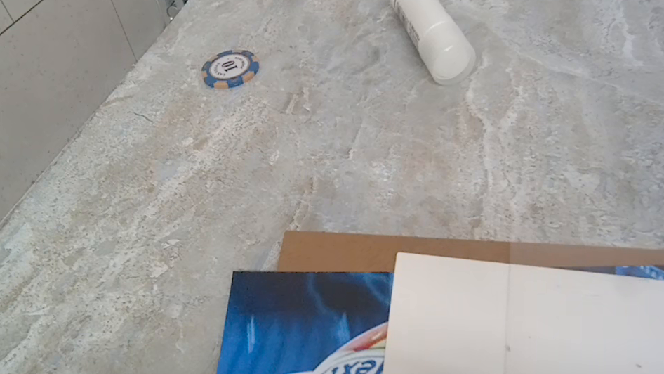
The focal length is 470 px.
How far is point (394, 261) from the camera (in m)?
0.21
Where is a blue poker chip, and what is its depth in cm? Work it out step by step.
Location: (230, 69)
Edge pixels: (204, 82), (254, 57)
Size in the image = √((254 − 204)² + (82 − 57)²) = 56 px
Actual size ≈ 4.1 cm
Depth = focal length × actual size / size in the image = 470 × 4.1 / 56 = 34.4 cm
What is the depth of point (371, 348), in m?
0.18
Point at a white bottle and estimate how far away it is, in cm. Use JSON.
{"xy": [430, 28], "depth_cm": 28.6}
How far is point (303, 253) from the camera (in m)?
0.22
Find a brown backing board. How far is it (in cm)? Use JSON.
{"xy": [353, 252], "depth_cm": 21.6}
